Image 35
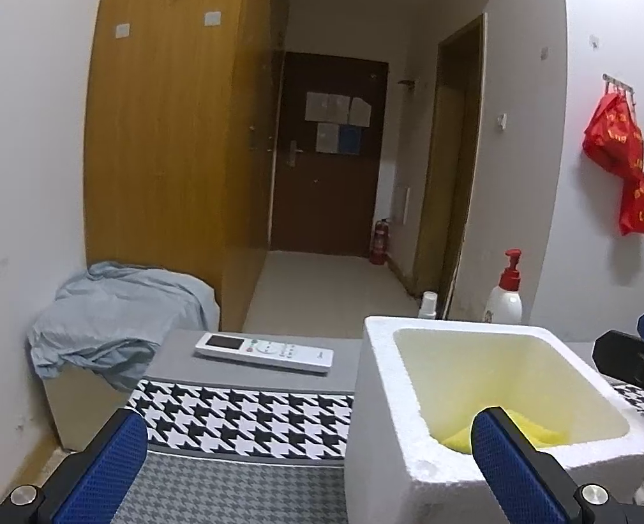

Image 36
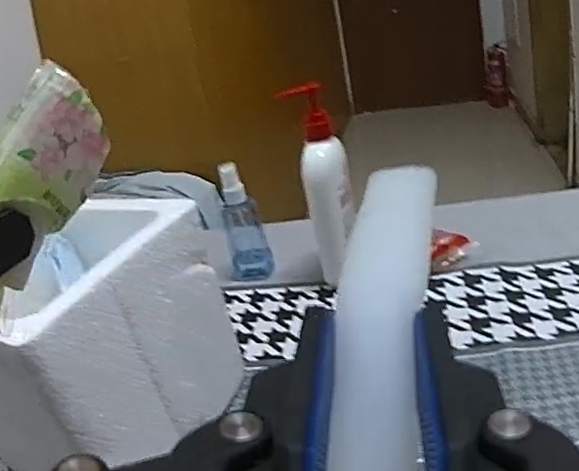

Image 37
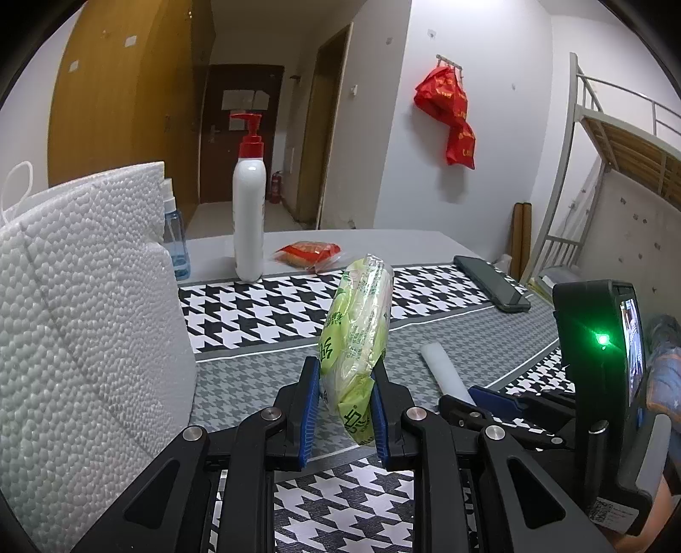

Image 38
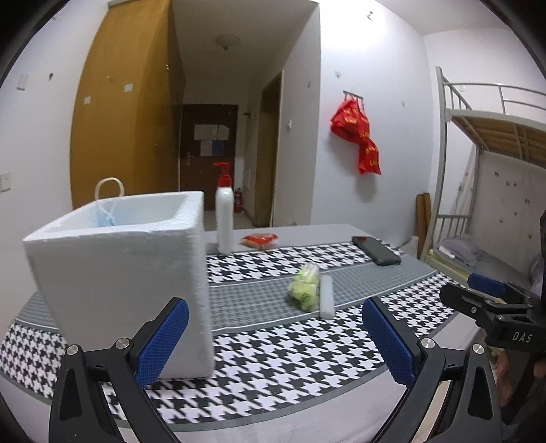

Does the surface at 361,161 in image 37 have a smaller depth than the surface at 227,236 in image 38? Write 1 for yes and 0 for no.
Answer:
0
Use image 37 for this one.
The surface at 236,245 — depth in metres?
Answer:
0.28 m
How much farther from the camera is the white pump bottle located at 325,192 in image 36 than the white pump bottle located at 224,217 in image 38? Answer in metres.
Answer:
0.07 m
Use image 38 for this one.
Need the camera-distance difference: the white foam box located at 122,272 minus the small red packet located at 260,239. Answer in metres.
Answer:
-0.39 m
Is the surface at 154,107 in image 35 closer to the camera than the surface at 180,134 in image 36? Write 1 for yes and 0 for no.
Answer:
1
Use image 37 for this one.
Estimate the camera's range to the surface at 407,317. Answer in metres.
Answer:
0.29 m
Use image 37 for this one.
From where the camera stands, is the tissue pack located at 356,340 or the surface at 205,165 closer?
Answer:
The tissue pack located at 356,340
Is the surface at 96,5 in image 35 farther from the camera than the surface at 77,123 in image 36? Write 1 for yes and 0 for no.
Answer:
1
